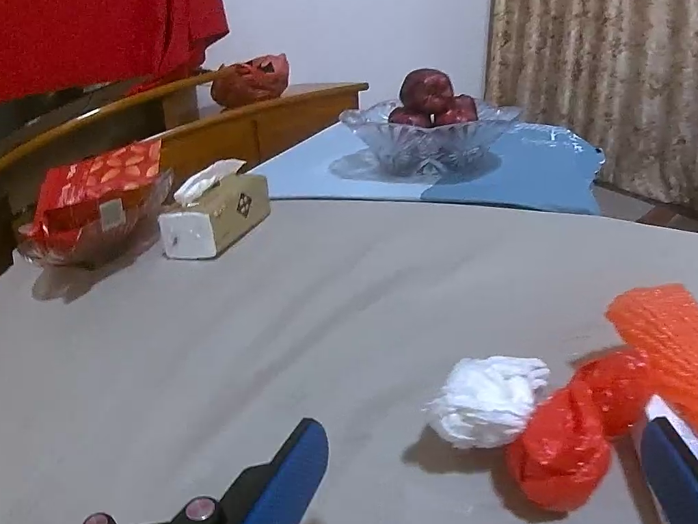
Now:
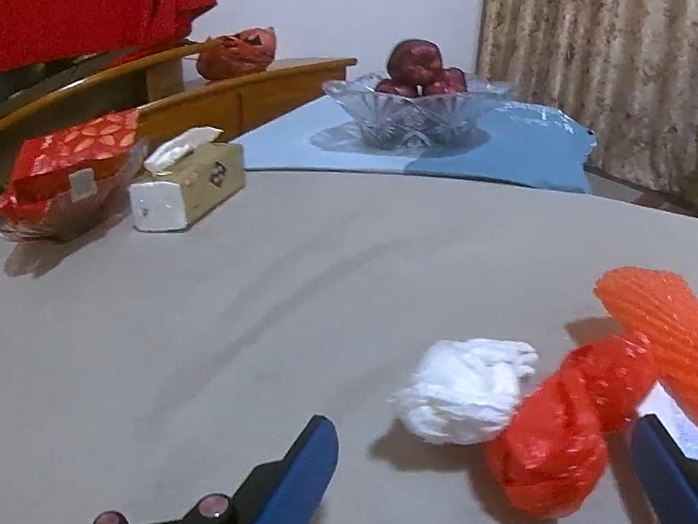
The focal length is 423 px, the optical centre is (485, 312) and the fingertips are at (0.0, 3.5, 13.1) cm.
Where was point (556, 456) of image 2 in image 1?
[565, 453]
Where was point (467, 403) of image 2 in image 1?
[490, 410]
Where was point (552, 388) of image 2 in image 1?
[562, 397]
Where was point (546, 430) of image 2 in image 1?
[557, 432]
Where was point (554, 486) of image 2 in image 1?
[564, 480]
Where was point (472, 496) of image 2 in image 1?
[493, 493]
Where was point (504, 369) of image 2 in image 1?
[519, 381]
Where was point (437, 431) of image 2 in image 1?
[465, 435]
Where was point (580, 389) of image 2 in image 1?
[587, 398]
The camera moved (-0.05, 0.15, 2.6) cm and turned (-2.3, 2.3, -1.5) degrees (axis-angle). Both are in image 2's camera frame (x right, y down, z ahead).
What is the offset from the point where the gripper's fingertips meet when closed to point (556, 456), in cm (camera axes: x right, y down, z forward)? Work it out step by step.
Same point in image 1: (565, 453)
Lens distortion: too large to triangulate
Estimated depth: about 14.4 cm
Right of the camera: about 2.5 cm
Down from the camera: about 5.1 cm
Offset = (right, down, depth) - fingertips = (2.5, 5.1, 14.4) - (0.0, 3.5, 13.1) = (2.5, 1.6, 1.3) cm
Between the fingers? no
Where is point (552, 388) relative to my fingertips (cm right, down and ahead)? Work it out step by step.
Same point in image 1: (562, 397)
Lens distortion: too large to triangulate
Estimated depth: about 16.1 cm
Right of the camera = (x - centre x) * depth / focal length = (552 - 485) * 16.1 / 423 = 2.6 cm
Down from the camera = (y - centre y) * depth / focal length = (388 - 312) * 16.1 / 423 = 2.9 cm
Offset = (right, down, depth) - fingertips = (2.6, 2.9, 16.1) - (0.0, 3.5, 13.1) = (2.6, -0.6, 3.0) cm
Between the fingers? no
